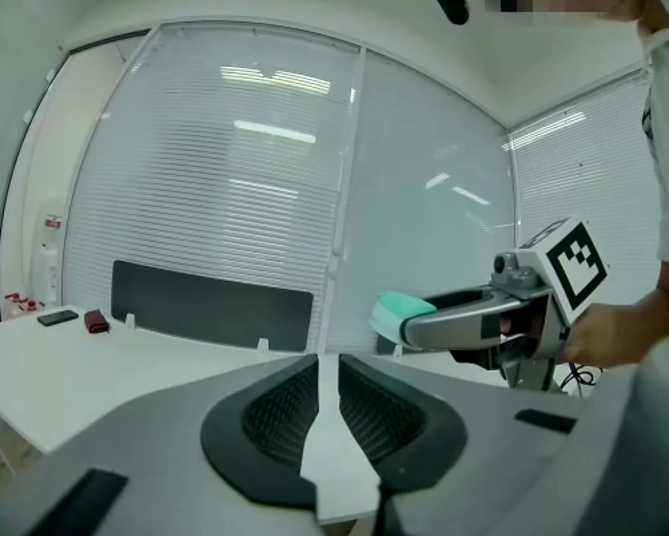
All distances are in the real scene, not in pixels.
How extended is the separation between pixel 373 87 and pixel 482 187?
87.8 centimetres

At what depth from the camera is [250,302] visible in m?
0.698

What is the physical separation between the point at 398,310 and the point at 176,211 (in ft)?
2.784

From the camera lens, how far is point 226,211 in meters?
0.693

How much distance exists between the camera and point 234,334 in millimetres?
688

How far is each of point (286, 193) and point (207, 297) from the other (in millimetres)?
497

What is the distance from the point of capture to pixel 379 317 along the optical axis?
0.191 meters

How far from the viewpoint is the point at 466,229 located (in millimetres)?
1001

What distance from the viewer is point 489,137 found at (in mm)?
1083

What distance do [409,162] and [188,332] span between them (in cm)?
122.3

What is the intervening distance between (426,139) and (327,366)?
120.1cm

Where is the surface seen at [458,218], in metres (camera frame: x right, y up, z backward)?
(0.678, 0.264, -0.983)

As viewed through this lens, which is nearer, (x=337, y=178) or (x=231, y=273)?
(x=231, y=273)

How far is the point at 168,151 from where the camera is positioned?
0.610 meters

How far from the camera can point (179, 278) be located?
62.3 centimetres

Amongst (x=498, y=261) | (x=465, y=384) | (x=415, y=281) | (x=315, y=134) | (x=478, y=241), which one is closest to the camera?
(x=465, y=384)

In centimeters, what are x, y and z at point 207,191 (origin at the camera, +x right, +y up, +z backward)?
(-49.0, 29.2, -66.9)

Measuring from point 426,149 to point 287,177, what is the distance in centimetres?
75.2

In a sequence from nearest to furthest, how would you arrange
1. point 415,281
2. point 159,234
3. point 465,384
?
1. point 465,384
2. point 159,234
3. point 415,281

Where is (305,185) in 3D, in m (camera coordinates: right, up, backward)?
(-0.118, 0.335, -0.769)

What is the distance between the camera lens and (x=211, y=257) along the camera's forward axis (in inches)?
26.95

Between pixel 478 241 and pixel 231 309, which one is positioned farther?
pixel 478 241
